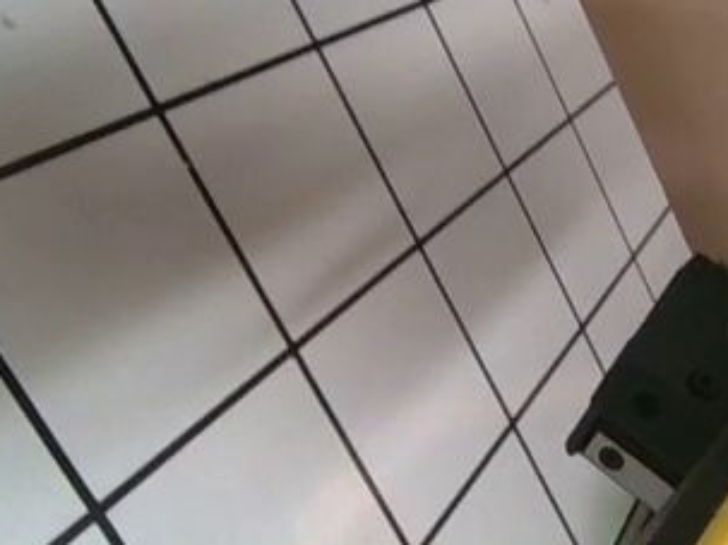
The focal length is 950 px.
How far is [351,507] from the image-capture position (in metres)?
0.368

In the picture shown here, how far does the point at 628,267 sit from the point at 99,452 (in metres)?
0.393

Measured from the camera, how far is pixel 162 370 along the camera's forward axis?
1.060ft

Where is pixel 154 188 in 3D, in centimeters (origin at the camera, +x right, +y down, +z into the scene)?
(-7.0, -2.9, 34.1)

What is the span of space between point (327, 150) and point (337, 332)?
80mm

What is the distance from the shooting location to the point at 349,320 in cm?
39.4

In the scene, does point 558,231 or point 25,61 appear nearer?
point 25,61

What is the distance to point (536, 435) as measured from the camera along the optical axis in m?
0.471

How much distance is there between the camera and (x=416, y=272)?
1.427 ft

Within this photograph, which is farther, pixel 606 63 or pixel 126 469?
pixel 606 63

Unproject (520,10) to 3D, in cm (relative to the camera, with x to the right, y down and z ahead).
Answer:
(9.7, -16.1, 57.7)

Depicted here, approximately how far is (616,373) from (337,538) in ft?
0.637

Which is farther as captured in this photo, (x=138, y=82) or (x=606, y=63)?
(x=606, y=63)

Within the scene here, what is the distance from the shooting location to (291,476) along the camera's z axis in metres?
0.351

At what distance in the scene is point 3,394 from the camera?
0.931ft

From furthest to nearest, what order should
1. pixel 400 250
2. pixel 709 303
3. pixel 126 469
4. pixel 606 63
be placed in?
pixel 606 63, pixel 400 250, pixel 126 469, pixel 709 303

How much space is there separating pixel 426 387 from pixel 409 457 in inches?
1.35

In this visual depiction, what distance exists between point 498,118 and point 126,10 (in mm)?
234

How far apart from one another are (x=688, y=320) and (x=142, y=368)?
0.639 ft

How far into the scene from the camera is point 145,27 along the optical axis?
1.171 ft

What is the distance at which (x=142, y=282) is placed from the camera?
12.90 inches

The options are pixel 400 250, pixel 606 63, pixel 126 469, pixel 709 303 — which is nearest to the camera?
pixel 709 303

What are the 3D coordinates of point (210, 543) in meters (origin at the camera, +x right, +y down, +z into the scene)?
(-0.049, 0.088, 0.319)
